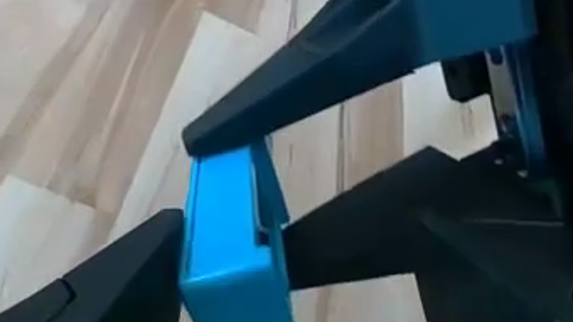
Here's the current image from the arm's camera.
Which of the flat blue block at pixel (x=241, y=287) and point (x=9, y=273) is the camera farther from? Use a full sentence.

Between the flat blue block at pixel (x=241, y=287) and point (x=9, y=273), the one lying at greater depth is point (x=9, y=273).

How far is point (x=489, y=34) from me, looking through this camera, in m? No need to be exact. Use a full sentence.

The distance from the camera to point (x=489, y=34) comes out to 0.11m.

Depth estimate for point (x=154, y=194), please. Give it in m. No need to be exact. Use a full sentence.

The distance from the camera to point (x=154, y=194) is 0.22m.

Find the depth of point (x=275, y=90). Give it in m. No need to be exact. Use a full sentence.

The image puts point (x=275, y=90) at a depth of 0.12m.

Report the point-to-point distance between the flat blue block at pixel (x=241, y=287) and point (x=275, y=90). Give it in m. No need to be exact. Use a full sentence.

Between the flat blue block at pixel (x=241, y=287) and point (x=275, y=90), the distance is 0.05m.

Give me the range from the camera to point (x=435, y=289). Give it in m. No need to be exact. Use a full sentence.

Point (x=435, y=289) lies at roughly 0.10m from the camera.

